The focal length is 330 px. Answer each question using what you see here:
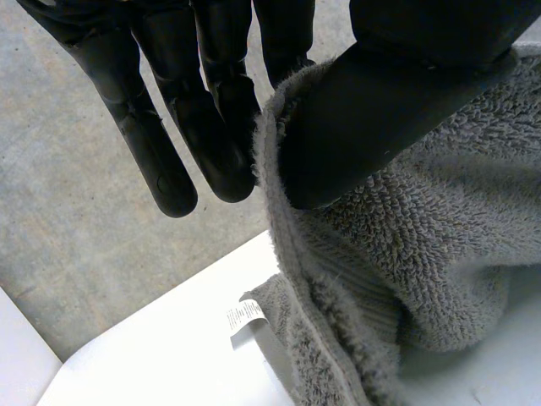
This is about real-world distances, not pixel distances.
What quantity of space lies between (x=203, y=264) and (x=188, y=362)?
0.28 metres

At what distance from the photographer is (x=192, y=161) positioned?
2.057 ft

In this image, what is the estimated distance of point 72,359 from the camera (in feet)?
1.84

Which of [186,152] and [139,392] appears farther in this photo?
[186,152]

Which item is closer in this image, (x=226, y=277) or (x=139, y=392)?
(x=139, y=392)

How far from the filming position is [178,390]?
13.41 inches

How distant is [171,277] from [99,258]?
0.436 ft

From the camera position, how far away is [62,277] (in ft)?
1.93

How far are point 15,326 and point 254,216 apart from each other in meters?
0.44

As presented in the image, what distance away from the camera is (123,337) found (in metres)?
0.54

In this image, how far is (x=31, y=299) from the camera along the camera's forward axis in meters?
0.58

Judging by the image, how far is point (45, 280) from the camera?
58.0 cm

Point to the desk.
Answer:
[152,364]

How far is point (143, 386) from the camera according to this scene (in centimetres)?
38.0

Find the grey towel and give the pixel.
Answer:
(422, 255)

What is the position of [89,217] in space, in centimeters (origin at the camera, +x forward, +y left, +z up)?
(59.0, 32.6, -2.1)

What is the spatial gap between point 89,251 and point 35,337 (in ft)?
0.53

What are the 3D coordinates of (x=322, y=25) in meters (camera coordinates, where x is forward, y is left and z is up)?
(0.671, -0.104, 0.367)

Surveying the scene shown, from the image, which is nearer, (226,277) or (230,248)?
(226,277)
